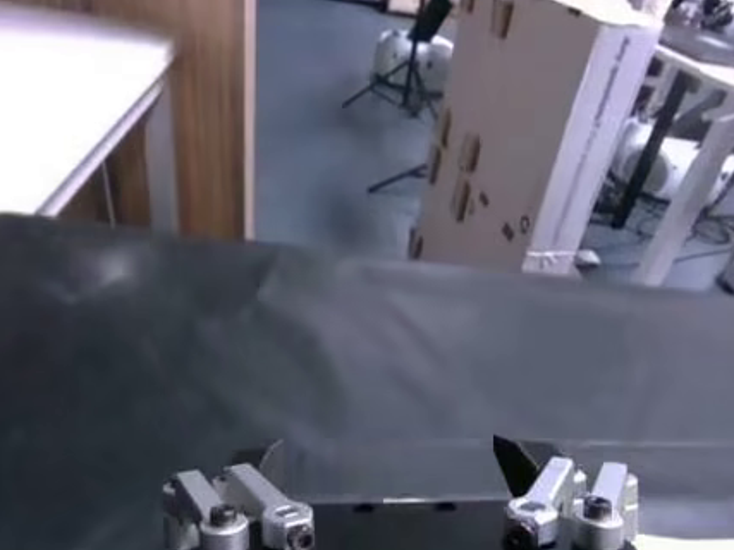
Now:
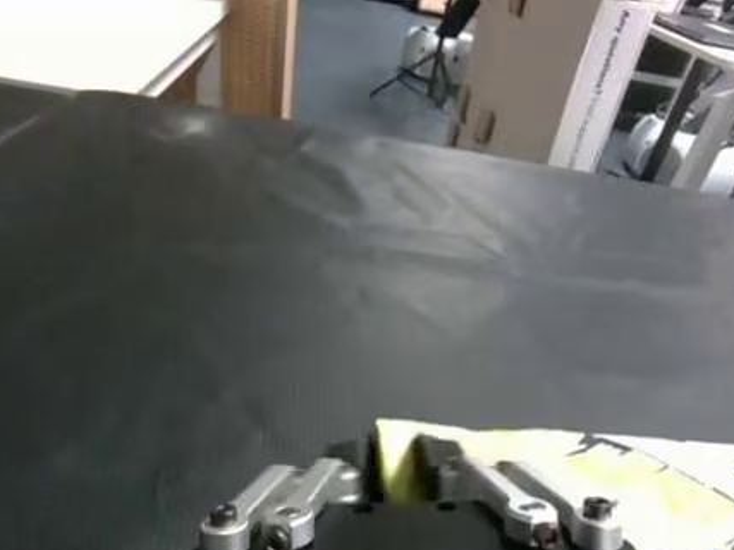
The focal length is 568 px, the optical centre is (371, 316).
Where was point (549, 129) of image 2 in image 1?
[543, 165]
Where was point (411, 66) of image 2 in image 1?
[384, 74]
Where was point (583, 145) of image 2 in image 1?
[582, 182]
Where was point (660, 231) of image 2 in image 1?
out of view
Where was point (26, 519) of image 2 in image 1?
out of view
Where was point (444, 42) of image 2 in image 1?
[417, 47]
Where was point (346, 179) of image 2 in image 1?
[321, 348]
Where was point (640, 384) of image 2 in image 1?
out of view
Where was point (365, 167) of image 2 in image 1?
[346, 319]
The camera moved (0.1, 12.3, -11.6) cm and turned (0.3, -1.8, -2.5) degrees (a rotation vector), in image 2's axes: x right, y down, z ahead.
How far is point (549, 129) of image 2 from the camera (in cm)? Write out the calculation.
Match in image 1: (543, 165)
Lens distortion: small
With the camera's turn undone = (543, 165) rotated by (-0.3, 1.8, 2.5) degrees = (569, 175)
Shift in y = 175 - 129 = 46 px
Pixels from centre = 175 - 316 = -141 px
Depth = (focal length * move down - pixels from centre * move ahead) / shift = (568 * 12.3 - (-141) * (-11.6)) / 46 = (6986.4 - 1635.6) / 46 = 5350.8 / 46 = 116.3 cm
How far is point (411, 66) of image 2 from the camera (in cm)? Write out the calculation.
Match in image 1: (384, 74)
Lens distortion: small
With the camera's turn undone = (384, 74) rotated by (-0.3, 1.8, 2.5) degrees = (412, 78)
Shift in y = 78 - 66 = 12 px
Pixels from centre = 78 - 316 = -238 px
Depth = (focal length * move down - pixels from centre * move ahead) / shift = (568 * 12.3 - (-238) * (-11.6)) / 12 = (6986.4 - 2760.8) / 12 = 4225.6 / 12 = 352.1 cm
